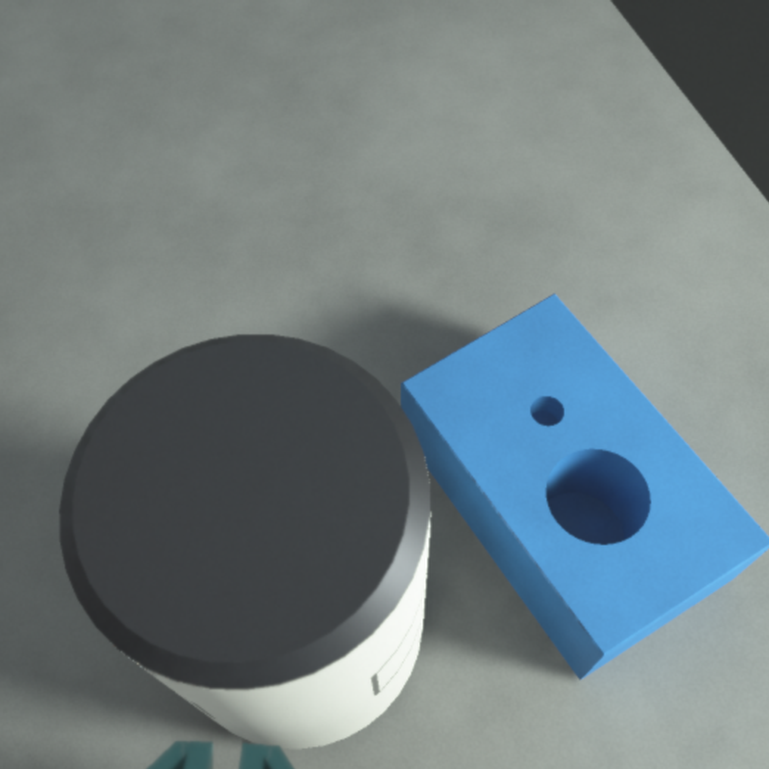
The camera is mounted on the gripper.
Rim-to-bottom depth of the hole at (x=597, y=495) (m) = 0.034 meters
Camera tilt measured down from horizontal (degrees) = 63°
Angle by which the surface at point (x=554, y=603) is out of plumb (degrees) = 1°
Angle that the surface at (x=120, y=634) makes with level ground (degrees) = 45°
